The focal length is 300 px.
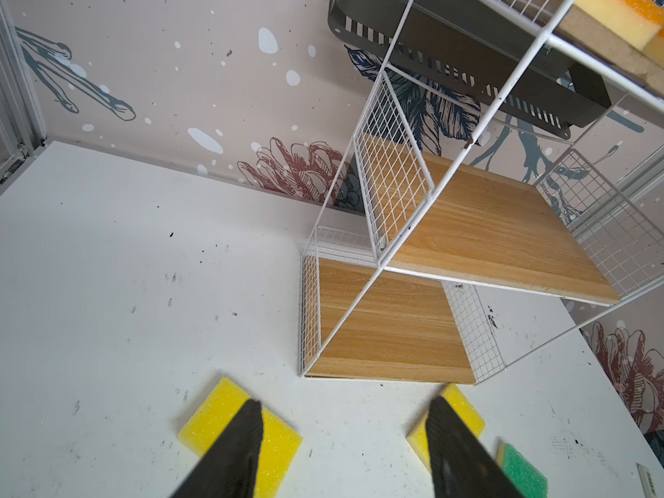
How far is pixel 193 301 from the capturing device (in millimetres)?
423

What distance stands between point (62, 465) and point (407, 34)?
522 millimetres

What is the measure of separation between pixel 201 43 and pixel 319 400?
0.517m

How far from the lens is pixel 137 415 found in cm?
32.9

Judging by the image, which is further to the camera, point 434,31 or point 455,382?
point 455,382

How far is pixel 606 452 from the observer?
50.9cm

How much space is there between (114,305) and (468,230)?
432mm

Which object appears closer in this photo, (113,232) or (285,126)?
(113,232)

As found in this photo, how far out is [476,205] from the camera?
0.342 metres

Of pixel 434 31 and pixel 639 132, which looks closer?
pixel 434 31

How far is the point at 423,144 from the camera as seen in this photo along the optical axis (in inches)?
23.88

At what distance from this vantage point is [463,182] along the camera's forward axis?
14.40 inches

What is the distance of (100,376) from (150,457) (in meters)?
0.099

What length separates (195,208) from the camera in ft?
1.709

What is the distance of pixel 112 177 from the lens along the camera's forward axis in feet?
1.643

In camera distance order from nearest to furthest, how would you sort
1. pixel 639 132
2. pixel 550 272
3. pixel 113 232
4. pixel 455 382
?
pixel 550 272, pixel 113 232, pixel 455 382, pixel 639 132

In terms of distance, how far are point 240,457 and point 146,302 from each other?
391mm

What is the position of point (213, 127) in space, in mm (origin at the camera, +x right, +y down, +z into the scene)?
(-215, -208, 544)

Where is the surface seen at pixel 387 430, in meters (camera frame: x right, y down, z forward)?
(0.075, 0.229, 0.406)

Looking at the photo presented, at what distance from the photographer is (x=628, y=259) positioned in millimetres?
667

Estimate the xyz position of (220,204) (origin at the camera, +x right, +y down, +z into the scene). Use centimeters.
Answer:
(-20.0, -7.6, 54.5)

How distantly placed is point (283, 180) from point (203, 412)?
1.410 feet

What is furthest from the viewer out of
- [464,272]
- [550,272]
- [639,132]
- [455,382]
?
[639,132]
